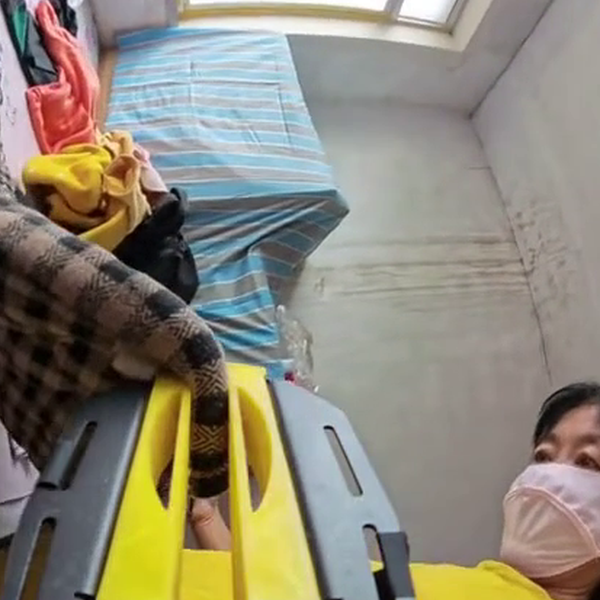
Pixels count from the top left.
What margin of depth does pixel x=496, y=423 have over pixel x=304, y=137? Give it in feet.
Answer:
1.5
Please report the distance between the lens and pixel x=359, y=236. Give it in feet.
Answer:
7.6
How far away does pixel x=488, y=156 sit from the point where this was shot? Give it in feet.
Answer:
9.1
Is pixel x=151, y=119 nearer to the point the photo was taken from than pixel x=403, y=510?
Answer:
yes
